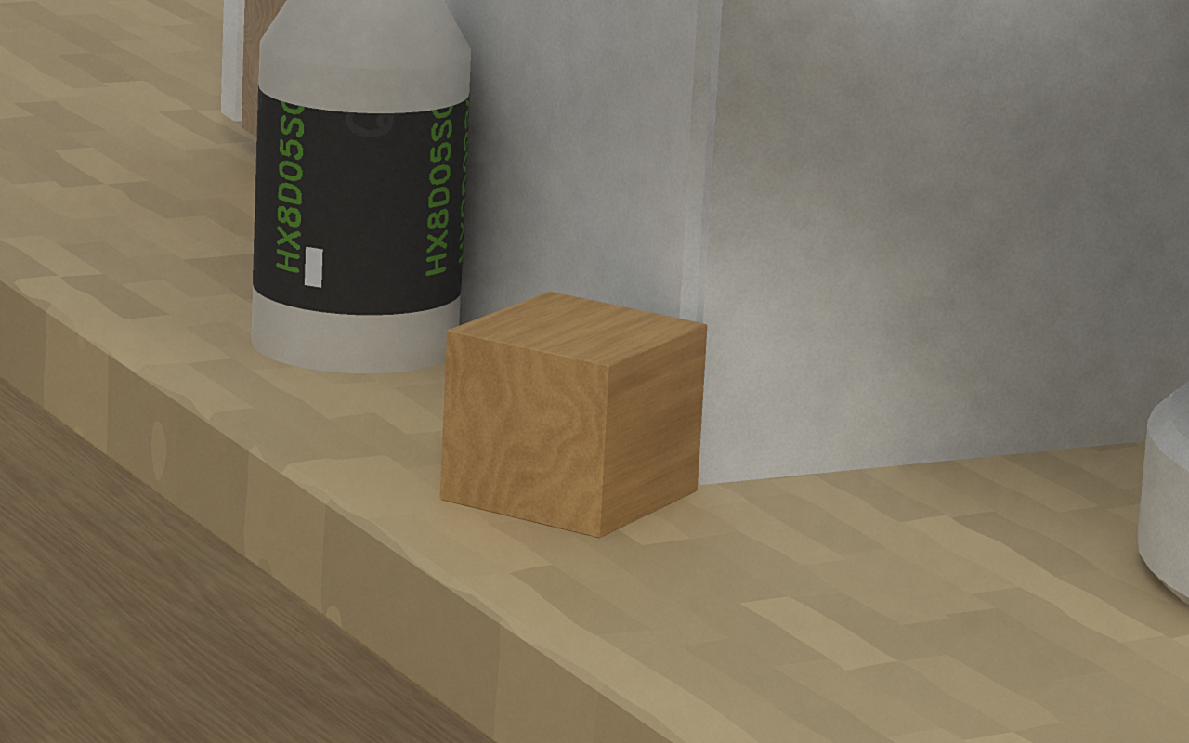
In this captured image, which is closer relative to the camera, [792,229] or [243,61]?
[792,229]

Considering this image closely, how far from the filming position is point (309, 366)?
105.8cm

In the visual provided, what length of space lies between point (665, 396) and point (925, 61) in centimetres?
9.9

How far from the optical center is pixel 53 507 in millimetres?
3106

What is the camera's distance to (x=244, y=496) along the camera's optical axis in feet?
3.290

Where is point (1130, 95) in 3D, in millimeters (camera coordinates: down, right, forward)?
(-65, 126, 1005)

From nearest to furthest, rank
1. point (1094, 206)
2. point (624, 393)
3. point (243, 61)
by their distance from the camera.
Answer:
point (624, 393), point (1094, 206), point (243, 61)

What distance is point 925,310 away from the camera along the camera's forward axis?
3.273 ft

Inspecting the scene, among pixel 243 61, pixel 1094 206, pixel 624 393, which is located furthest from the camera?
pixel 243 61

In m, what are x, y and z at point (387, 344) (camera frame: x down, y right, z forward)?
(-0.007, -0.051, 1.056)

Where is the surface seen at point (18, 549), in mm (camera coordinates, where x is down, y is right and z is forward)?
(125, -406, 3013)

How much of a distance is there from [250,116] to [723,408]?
316 millimetres

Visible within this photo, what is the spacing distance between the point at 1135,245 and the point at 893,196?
0.227ft

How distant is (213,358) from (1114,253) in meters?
0.225

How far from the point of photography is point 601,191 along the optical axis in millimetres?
1006

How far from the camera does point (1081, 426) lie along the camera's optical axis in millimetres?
1026

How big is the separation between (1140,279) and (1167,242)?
0.036 feet

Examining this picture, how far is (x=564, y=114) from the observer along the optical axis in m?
1.022

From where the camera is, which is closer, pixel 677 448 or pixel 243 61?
pixel 677 448

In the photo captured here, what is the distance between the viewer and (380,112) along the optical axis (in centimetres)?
103.8

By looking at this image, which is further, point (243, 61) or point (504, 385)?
point (243, 61)

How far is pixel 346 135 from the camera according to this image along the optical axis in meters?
1.039

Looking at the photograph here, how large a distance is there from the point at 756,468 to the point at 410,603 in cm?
10.2
